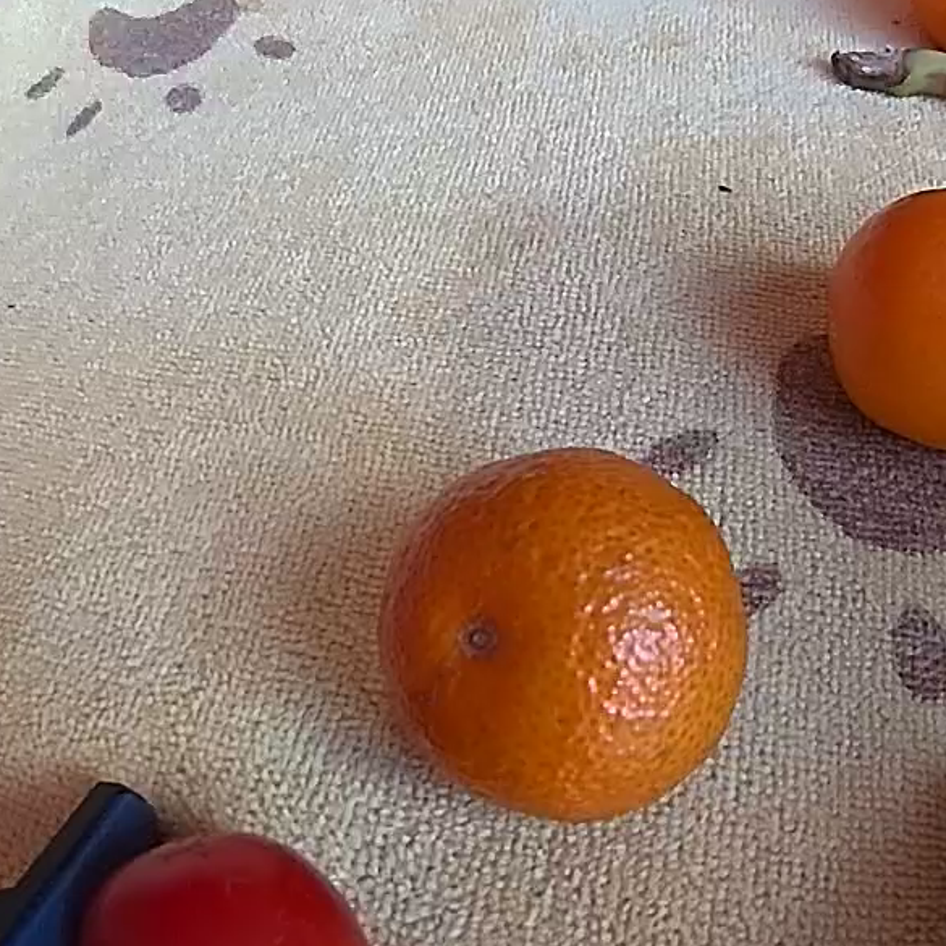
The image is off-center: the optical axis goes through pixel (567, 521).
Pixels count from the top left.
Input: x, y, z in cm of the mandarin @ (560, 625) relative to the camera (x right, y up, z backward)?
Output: (-0.1, -1.1, -9.3)
